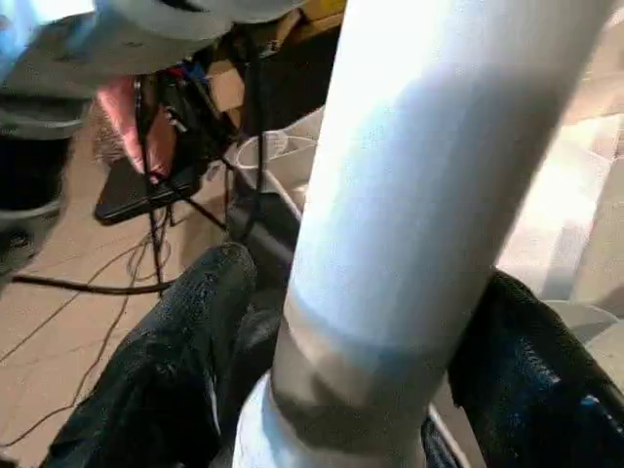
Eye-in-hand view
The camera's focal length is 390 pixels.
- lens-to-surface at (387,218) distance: 6.7 centimetres
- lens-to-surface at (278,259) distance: 29.7 centimetres
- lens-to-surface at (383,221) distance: 6.7 centimetres
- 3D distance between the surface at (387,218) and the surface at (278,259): 23.4 centimetres
